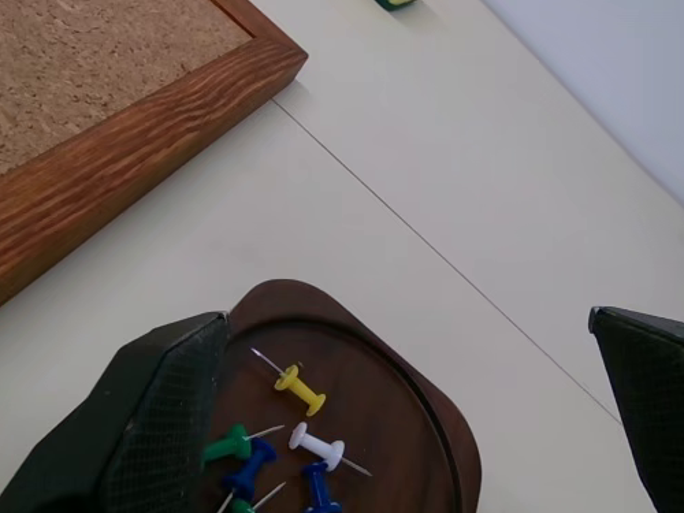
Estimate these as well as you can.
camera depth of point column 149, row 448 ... 6.6cm.
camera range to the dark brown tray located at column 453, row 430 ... 18.6cm.
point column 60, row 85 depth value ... 15.9cm.
